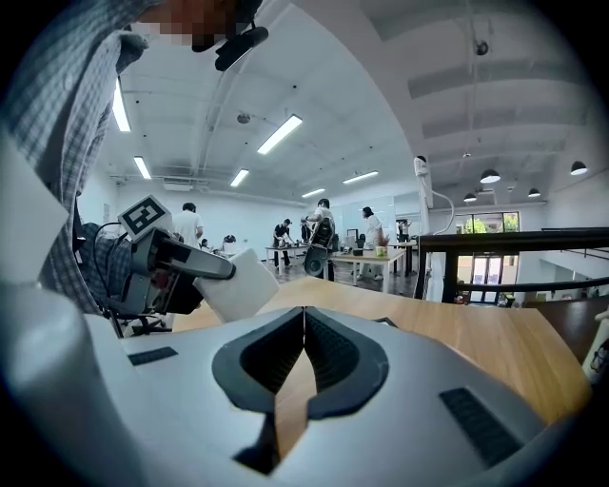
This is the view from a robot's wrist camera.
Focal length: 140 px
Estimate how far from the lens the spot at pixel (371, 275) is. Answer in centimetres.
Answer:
Around 309.9 cm.
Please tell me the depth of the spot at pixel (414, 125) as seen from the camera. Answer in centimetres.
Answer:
Close to 108.4 cm.
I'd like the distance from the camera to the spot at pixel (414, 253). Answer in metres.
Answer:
The depth is 4.047 m.
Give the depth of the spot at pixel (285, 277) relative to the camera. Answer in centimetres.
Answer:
About 366.2 cm.
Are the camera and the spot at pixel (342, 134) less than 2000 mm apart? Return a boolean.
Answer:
False
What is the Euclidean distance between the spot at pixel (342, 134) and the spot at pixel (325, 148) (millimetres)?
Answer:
Straight line: 727 mm.
